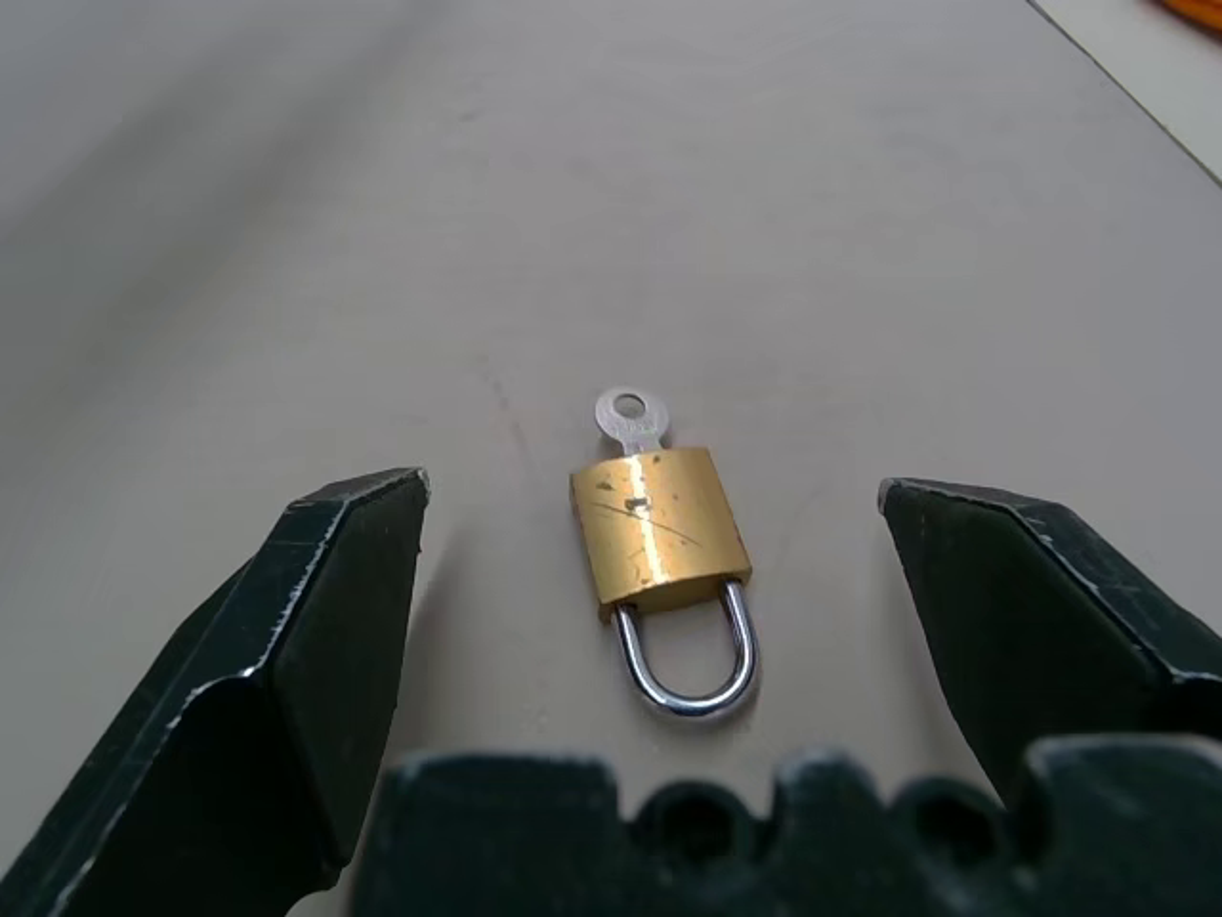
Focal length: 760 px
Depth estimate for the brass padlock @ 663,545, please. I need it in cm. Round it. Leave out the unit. 10
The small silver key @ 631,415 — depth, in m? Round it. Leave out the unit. 0.13
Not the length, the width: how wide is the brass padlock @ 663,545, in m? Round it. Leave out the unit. 0.02
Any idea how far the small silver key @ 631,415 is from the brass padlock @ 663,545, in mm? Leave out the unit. 29
